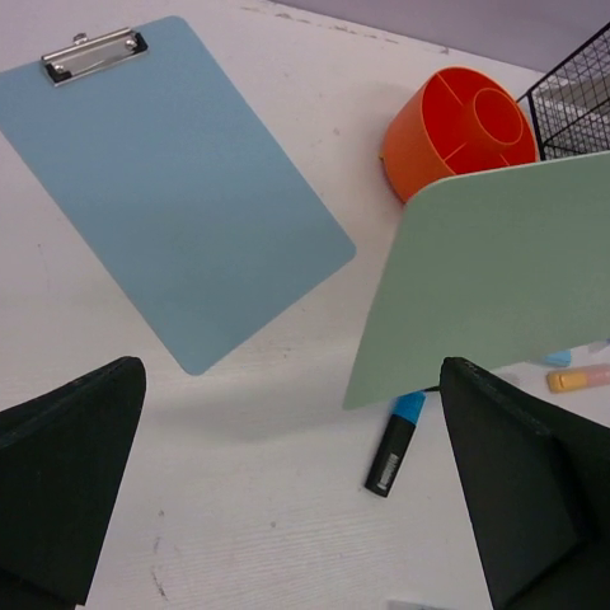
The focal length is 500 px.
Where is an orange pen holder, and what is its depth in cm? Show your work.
Position in the image: (464, 127)
Edge pixels: (380, 149), (518, 106)
Size in the image = √((518 − 380)² + (149 − 106)²) = 145 px
Physical size ≈ 14.3 cm
Distance from the camera = focal length × physical size ÷ size in the image = 500 × 14.3 ÷ 145 = 49.3 cm
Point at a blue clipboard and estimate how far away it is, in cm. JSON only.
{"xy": [160, 178], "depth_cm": 45.3}
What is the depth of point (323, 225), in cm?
50.9
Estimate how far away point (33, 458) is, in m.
0.091
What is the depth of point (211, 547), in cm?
39.0
